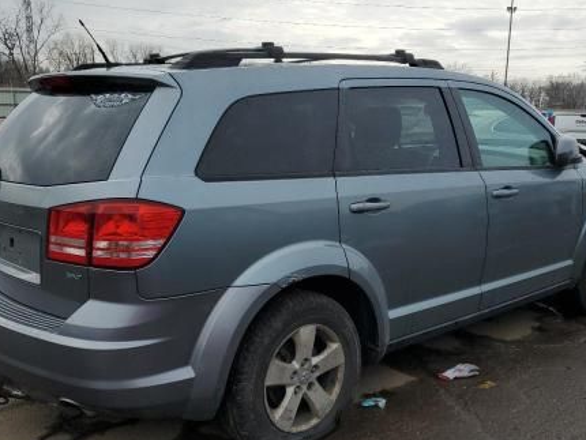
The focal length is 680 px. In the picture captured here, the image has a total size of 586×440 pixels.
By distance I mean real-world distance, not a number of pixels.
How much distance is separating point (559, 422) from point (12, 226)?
2.81 m

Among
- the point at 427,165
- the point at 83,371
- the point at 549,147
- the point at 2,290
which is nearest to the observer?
the point at 83,371

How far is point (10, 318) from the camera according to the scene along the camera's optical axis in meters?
2.87

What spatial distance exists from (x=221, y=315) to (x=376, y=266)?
3.06ft

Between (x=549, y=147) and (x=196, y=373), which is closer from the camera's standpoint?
(x=196, y=373)

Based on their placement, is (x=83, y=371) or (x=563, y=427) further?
(x=563, y=427)

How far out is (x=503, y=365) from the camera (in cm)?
421

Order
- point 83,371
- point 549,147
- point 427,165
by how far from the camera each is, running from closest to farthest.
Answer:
point 83,371, point 427,165, point 549,147

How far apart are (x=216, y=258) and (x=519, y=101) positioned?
269 centimetres

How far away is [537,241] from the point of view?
4317 millimetres

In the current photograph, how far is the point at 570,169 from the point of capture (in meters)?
4.66

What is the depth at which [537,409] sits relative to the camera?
3608 mm

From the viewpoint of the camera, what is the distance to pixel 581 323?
16.5ft

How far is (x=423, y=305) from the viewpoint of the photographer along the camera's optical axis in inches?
143

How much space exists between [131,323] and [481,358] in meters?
2.58

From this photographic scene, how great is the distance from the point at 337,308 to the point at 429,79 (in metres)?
1.48

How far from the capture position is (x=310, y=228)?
3.02 m

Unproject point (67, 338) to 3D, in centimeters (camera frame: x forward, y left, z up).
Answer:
(262, 86, -45)

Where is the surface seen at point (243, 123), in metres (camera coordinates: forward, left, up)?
(2.96, 0.21, 0.41)

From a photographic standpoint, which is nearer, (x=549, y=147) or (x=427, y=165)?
(x=427, y=165)

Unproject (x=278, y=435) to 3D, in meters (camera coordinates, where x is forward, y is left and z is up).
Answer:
(3.04, 0.06, -0.97)

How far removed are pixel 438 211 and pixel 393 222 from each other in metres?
0.35

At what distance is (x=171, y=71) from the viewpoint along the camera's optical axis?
115 inches
